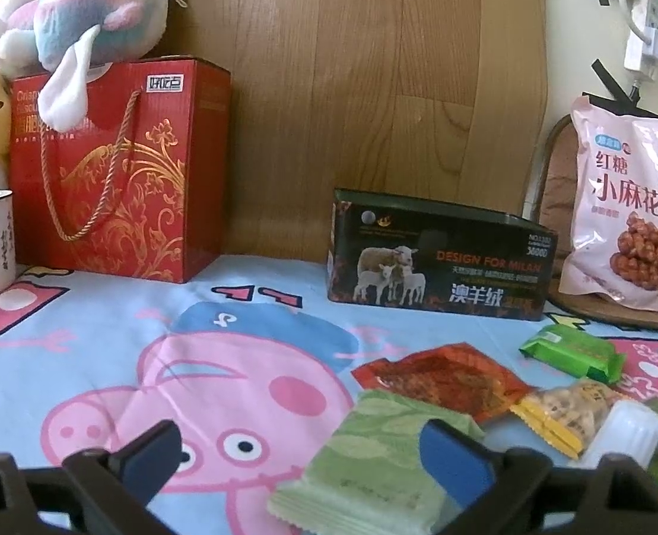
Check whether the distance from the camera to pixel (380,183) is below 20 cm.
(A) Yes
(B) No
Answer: (B)
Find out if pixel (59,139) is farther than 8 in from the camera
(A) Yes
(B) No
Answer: (A)
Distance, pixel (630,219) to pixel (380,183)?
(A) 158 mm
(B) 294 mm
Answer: (B)
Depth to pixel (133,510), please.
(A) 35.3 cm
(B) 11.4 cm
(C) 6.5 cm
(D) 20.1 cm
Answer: (C)
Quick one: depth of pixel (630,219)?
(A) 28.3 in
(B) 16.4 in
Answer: (B)
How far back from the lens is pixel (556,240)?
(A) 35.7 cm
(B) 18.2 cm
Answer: (A)
